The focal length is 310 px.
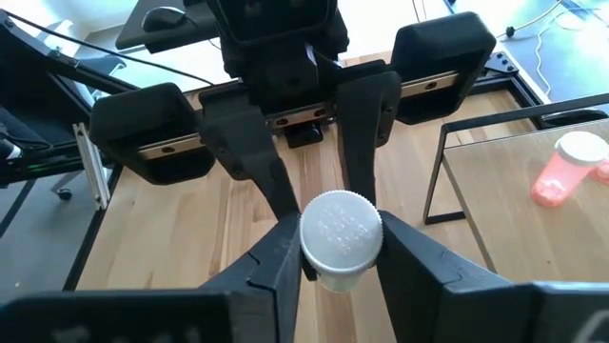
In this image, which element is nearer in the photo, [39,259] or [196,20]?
[196,20]

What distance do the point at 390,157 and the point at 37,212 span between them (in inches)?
81.87

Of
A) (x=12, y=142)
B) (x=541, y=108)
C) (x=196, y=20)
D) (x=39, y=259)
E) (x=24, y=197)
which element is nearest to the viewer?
(x=541, y=108)

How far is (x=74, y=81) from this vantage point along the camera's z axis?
48.2cm

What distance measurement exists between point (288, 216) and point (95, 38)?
3.702 metres

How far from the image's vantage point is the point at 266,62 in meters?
0.137

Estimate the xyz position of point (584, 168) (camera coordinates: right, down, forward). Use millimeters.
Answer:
(184, -2, 204)

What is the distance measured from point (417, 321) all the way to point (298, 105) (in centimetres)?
10.9

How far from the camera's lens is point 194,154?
0.170m

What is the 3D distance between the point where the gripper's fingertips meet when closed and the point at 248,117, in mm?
64

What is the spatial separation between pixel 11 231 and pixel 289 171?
1.998 m

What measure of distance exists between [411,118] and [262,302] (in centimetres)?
15.7

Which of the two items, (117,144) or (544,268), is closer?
(117,144)

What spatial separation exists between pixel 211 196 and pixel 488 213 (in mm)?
399

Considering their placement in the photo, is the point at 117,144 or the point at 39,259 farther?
the point at 39,259

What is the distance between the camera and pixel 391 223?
0.094 meters

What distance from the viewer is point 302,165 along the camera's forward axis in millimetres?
509

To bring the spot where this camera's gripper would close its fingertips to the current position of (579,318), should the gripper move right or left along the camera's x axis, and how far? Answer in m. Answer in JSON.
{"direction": "right", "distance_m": 0.021}

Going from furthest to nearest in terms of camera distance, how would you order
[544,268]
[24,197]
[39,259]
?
1. [24,197]
2. [39,259]
3. [544,268]

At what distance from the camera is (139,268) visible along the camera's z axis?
0.447 metres

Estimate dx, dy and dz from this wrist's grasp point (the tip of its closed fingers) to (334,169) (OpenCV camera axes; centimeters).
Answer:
(2.7, -2.2, 38.1)

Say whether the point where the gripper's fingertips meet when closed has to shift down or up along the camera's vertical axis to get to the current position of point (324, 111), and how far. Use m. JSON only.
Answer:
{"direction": "up", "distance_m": 0.049}

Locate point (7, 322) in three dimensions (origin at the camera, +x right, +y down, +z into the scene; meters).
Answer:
(-0.035, 0.017, 0.035)

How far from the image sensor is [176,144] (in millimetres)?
151

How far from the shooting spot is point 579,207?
234mm

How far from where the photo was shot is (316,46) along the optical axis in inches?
5.77

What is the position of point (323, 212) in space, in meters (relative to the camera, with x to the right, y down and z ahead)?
(0.004, 0.013, 0.097)
